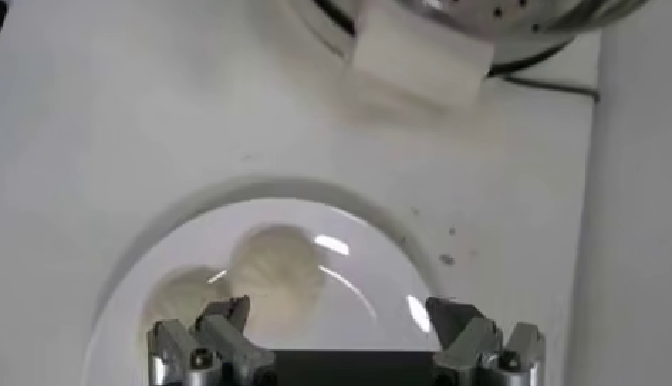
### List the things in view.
In view are a white plate, two pale round bun-like items, a perforated metal object, a white block-like object, a dark cord-like line, a white surface and the gripper's jaws.

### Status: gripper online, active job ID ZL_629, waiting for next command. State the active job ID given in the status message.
The active job ID is ZL_629.

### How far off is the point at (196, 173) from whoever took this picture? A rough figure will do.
approx. 413 mm

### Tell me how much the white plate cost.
I can't tell the plate's price from the photo.

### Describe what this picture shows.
A gripper's two jaws reach over a white plate holding two pale, round, bun-like items on a white surface, with a metal object with holes and a white block-like object near the top.

